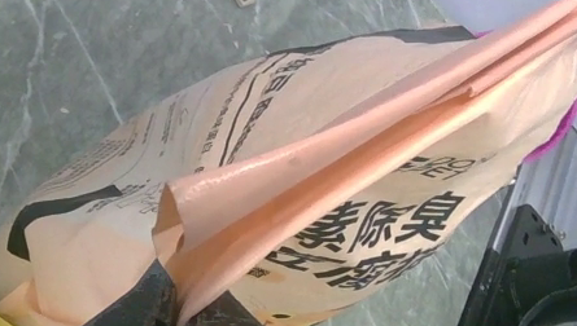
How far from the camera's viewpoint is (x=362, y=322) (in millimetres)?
433

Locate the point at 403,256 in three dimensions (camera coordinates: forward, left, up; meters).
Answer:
(0.158, -0.031, -0.026)

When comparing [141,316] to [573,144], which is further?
[573,144]

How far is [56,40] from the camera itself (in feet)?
1.17

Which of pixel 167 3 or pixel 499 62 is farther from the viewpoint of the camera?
pixel 167 3

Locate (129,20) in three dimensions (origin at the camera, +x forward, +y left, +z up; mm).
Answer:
(398, 116, 104)

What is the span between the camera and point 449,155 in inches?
5.32

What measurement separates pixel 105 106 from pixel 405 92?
29.3 cm

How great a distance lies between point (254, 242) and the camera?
0.10 metres

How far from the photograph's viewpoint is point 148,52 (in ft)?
1.30

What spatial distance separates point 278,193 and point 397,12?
1.801 feet

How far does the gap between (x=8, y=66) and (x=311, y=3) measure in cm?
29.3

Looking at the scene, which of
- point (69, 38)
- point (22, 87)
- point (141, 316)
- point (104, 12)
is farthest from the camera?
point (104, 12)

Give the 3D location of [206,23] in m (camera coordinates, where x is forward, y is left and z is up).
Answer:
(0.443, 0.066, 0.110)

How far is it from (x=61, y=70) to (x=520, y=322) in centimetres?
44.3

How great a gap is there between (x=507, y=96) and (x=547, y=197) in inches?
23.19

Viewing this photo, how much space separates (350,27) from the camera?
555 millimetres

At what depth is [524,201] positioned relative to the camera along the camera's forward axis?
0.63 meters

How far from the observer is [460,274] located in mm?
526

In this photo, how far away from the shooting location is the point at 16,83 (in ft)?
1.08

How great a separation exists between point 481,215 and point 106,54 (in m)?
0.39

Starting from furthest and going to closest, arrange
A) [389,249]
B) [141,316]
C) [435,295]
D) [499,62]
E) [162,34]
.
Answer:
[435,295] → [162,34] → [389,249] → [499,62] → [141,316]

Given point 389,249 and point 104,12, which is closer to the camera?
point 389,249
